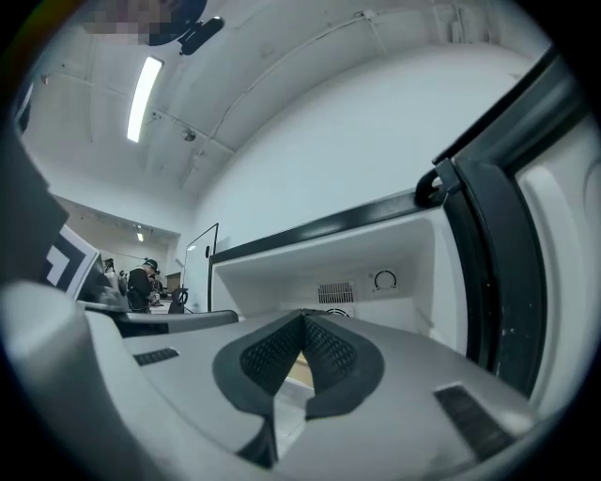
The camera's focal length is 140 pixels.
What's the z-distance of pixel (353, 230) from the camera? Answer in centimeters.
13.4
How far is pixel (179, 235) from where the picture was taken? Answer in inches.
97.0
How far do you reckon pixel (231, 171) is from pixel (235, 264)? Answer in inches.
79.5
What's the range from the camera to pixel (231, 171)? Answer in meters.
1.771
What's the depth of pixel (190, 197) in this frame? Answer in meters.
2.650
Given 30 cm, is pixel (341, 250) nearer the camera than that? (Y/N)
Y
